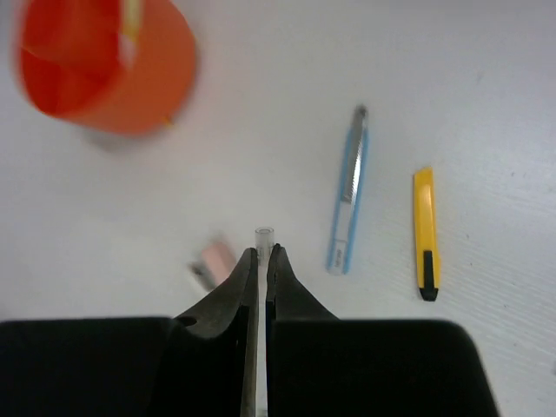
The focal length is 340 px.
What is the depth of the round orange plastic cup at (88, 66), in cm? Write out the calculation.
True size ~ 16.2 cm
Edge pixels: (17, 66), (195, 66)
Apparent size = 195 - 17 = 178 px
Depth = focal length * true size / apparent size = 340 * 16.2 / 178 = 30.9 cm
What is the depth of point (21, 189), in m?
0.47
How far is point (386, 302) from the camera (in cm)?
28.9
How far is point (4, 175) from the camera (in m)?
0.48
